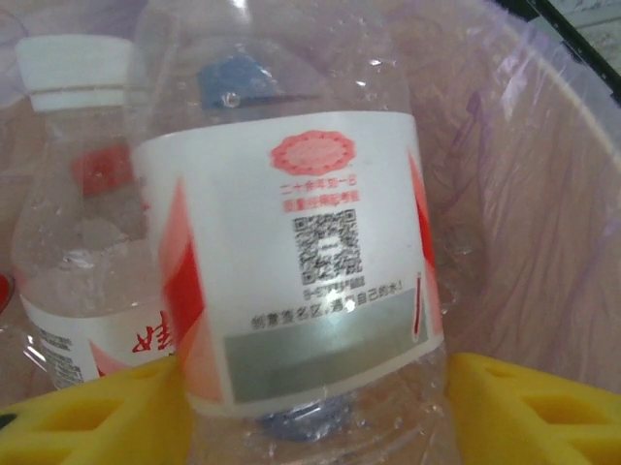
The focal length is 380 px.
Prompt: The surface at (264, 345): more than 16 cm from the lens or not? (yes/no)
Response: No

Prompt: Measure how far the surface at (8, 172) and the surface at (147, 443) are from each other.
Response: 18.4 cm

Prompt: Please tell me whether the surface at (540, 45) or the surface at (296, 340) is farther from the camera.
Response: The surface at (540, 45)

Prompt: How far off is the surface at (296, 340) from the surface at (264, 345)?
Response: 0.6 cm

Prompt: What distance is the surface at (478, 72) from the camera at?
Response: 11.0 cm

